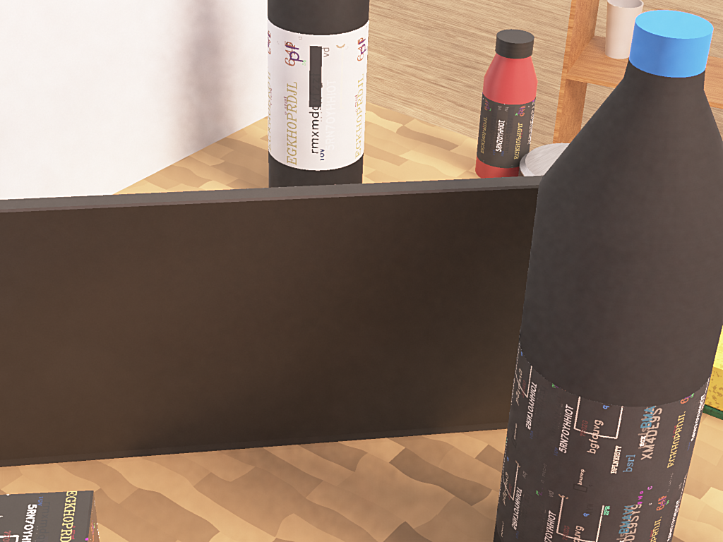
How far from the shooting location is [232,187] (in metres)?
0.992

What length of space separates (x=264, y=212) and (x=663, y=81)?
0.632 ft

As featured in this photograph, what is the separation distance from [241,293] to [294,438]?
145 millimetres

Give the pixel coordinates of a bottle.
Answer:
(507, 106)

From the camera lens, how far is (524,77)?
96.7cm

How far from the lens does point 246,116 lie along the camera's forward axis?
42.61 inches

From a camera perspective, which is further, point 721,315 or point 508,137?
point 508,137

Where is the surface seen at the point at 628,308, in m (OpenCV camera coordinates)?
(0.109, 0.015, 0.496)

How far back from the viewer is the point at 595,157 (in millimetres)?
490

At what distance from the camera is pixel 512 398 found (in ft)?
1.891

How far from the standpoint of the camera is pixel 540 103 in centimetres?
286.3

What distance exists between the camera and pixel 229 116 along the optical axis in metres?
1.063

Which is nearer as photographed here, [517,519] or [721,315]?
[721,315]

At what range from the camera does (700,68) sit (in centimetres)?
47.3

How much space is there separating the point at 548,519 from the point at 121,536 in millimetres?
238

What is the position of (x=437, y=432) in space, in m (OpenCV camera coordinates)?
(0.046, 0.098, 0.738)

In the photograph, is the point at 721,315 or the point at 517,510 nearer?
the point at 721,315

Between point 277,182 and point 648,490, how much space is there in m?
0.483
